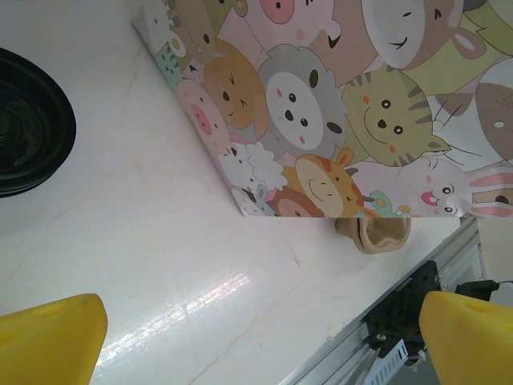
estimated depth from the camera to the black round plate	21.1 centimeters
